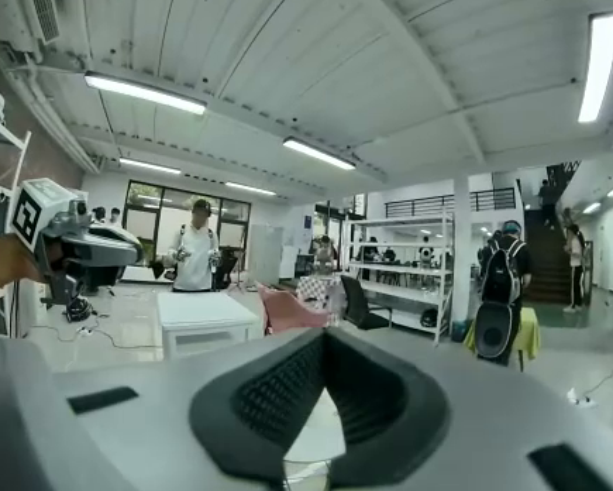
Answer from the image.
> Work out which of the surface at [347, 64] and the surface at [303, 281] is closer to the camera.
the surface at [347, 64]
> Work out which of the surface at [240, 91] and the surface at [179, 114] is closer to the camera.
the surface at [240, 91]
> Work out which of the surface at [221, 165] and the surface at [457, 129] is closer to the camera.
the surface at [457, 129]
> Does the surface at [288, 296] fall at a range of less than 1 m from the camera?
no
> what's the real distance the surface at [303, 281] to the surface at [240, 91]
2.79 m
> how far the surface at [347, 64] from the surface at [457, 129]
1.62 m
